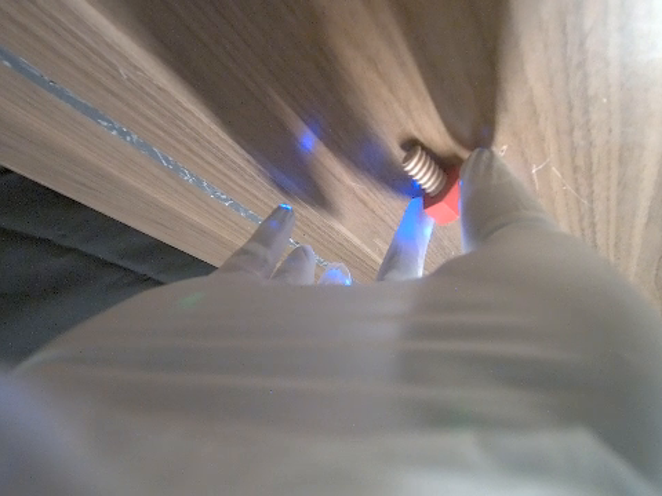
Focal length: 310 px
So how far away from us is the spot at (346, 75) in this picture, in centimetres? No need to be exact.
12

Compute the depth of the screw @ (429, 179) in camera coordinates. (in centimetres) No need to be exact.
14

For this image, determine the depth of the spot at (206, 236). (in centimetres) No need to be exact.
37

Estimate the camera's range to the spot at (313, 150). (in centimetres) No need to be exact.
17

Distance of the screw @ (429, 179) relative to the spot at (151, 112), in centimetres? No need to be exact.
16

